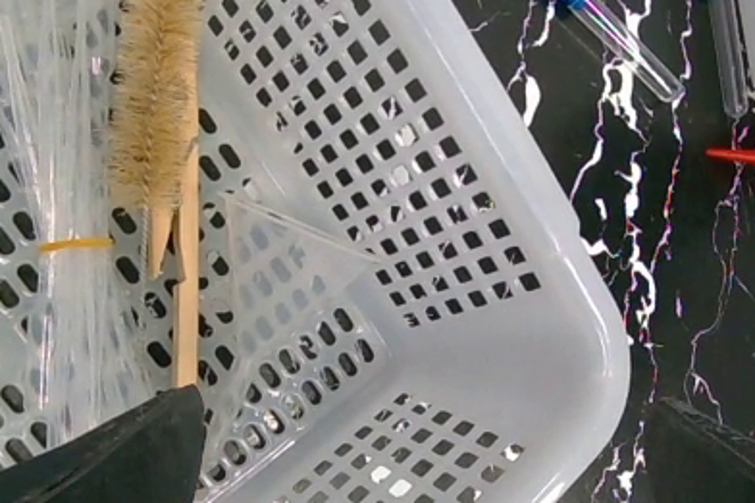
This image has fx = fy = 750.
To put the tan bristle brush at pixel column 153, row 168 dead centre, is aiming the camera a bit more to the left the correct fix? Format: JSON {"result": "yes"}
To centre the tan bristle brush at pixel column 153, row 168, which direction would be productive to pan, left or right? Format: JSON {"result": "left"}
